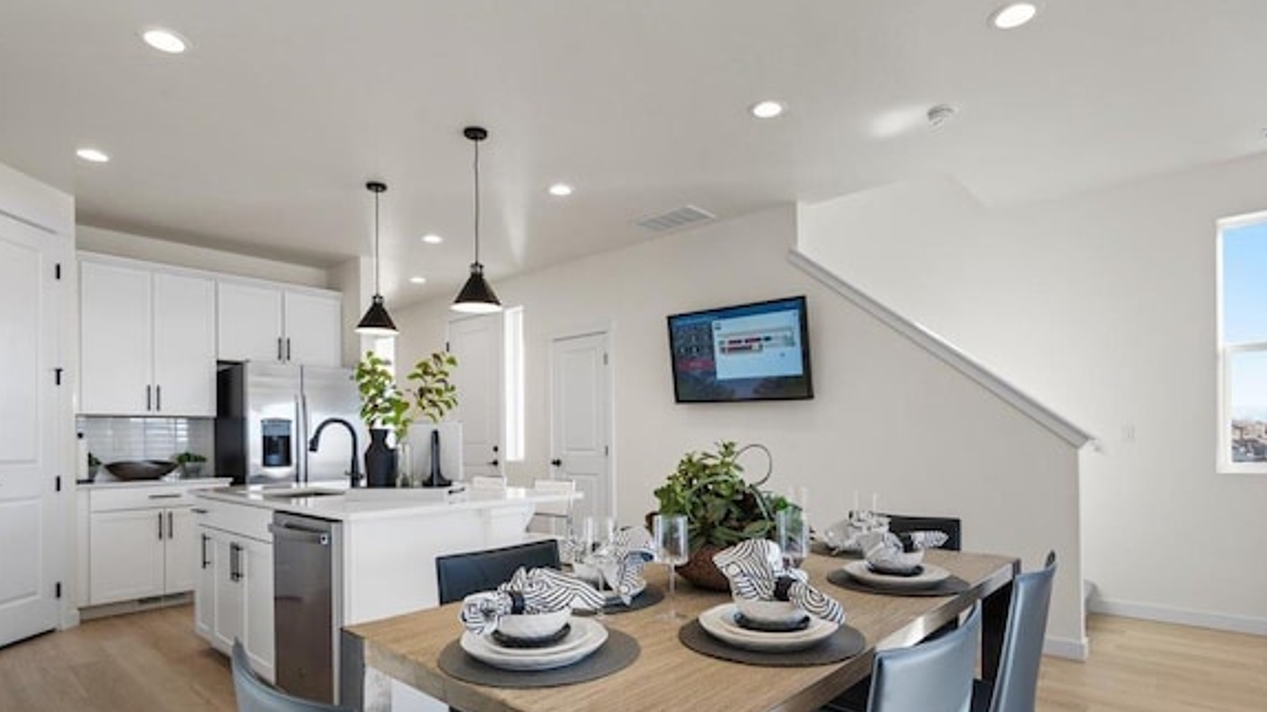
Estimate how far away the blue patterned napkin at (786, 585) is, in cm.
134.6
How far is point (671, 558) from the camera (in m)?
1.568
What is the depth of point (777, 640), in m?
1.268
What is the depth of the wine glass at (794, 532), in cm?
163.0
